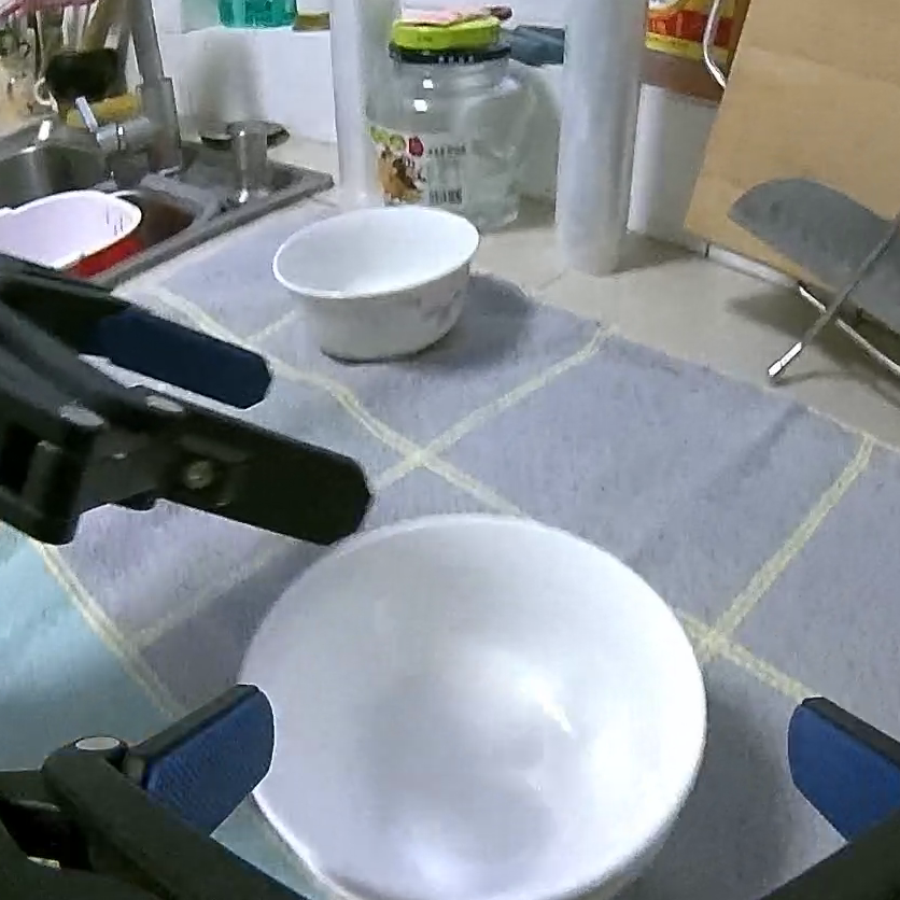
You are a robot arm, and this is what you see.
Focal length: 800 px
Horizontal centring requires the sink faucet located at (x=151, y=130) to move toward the right.
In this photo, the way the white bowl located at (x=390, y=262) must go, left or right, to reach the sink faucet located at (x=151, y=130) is left.
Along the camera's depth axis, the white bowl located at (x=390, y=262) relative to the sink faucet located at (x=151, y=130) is closer.
